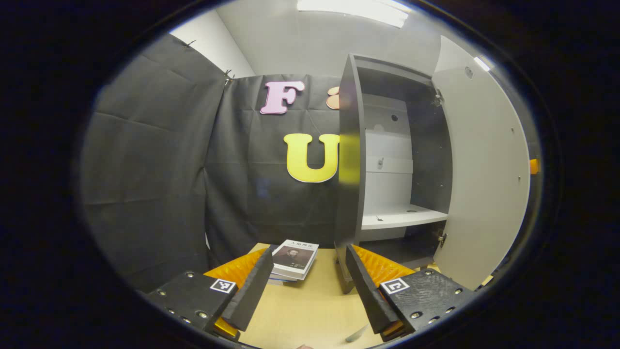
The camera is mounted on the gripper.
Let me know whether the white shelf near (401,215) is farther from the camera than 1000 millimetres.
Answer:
no
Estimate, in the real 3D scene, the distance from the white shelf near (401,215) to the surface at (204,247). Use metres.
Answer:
1.112 metres
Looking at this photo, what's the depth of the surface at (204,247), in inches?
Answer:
28.8 inches
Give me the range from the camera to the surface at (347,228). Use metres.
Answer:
0.491 metres
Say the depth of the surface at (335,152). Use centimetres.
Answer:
93.5 centimetres
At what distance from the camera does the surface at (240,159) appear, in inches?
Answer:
36.8 inches
